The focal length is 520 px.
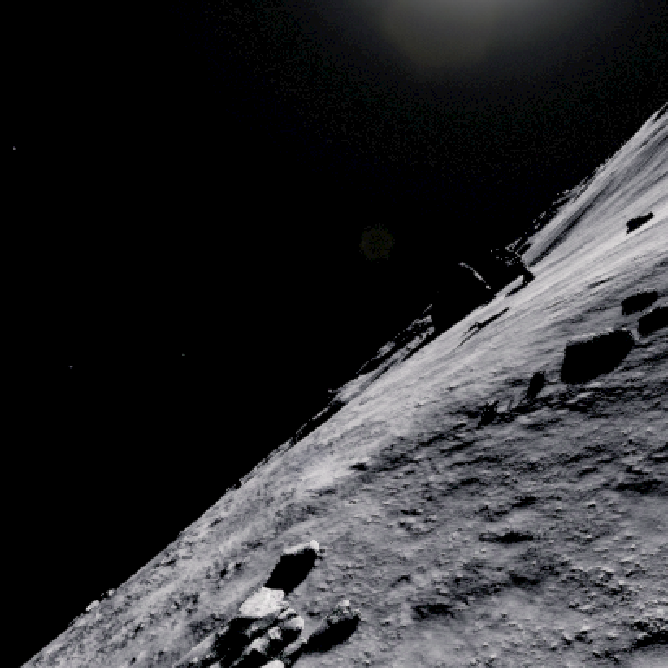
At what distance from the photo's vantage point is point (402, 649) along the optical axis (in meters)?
8.41

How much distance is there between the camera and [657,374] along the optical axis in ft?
38.6

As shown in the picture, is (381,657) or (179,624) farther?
(179,624)

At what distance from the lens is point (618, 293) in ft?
59.1

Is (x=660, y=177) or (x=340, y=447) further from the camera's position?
(x=660, y=177)

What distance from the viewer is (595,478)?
962 cm

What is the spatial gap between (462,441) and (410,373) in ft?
76.8

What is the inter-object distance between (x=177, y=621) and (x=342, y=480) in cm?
667

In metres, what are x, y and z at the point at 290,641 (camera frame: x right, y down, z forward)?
(-0.86, 6.18, 10.36)

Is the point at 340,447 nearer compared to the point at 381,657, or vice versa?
the point at 381,657

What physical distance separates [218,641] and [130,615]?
12569mm

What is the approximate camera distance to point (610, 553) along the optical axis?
7.76 m

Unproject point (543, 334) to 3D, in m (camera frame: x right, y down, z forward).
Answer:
(7.89, 0.04, 19.23)

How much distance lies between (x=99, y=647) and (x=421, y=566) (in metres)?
15.3

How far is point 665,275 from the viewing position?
55.0 ft

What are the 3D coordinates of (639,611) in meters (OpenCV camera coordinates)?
(3.98, 3.62, 6.58)

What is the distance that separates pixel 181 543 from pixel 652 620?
27504 mm

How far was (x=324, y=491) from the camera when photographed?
18.6 meters

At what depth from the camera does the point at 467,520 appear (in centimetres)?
1088

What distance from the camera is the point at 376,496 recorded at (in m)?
15.0

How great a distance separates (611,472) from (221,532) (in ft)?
66.4

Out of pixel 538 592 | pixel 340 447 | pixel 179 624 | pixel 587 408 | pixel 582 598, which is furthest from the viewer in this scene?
pixel 340 447

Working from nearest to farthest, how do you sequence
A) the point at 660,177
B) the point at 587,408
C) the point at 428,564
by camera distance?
the point at 428,564, the point at 587,408, the point at 660,177
